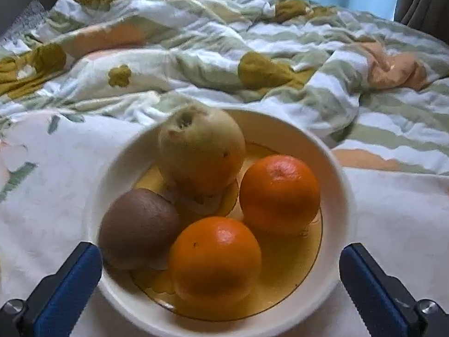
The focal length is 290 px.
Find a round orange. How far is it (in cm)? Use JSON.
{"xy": [278, 193], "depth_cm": 18.2}
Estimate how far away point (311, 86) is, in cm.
51.4
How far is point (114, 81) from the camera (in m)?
0.659
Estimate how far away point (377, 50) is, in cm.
64.5
